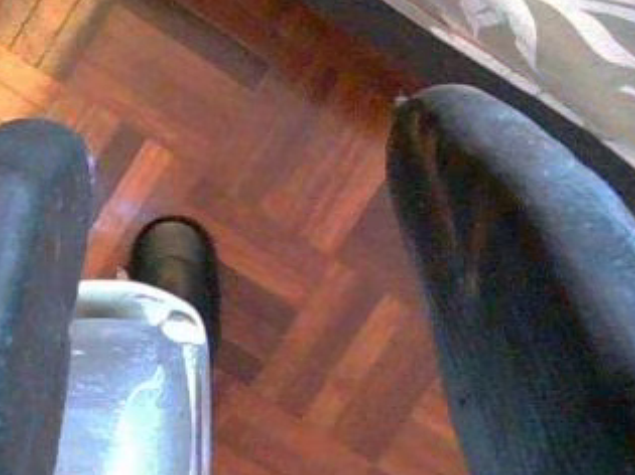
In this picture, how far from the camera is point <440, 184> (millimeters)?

84mm

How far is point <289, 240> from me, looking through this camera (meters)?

0.664m

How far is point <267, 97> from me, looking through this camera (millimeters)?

648mm

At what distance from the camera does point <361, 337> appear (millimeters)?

680mm

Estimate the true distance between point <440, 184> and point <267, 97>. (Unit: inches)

22.7in

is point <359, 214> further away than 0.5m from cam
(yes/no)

yes

